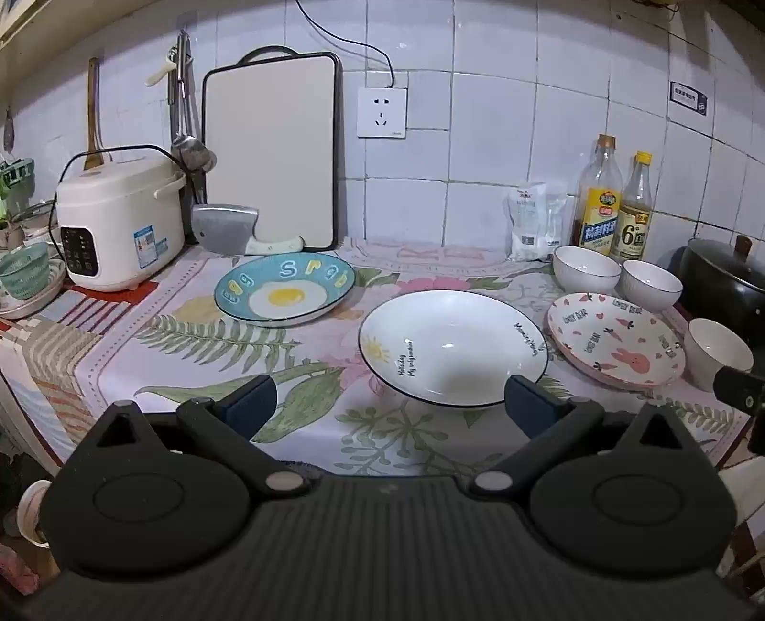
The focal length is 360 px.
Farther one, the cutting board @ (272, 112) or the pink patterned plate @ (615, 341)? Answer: cutting board
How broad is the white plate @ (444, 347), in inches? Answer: 7.8
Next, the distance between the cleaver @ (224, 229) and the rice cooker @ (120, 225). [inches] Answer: 8.6
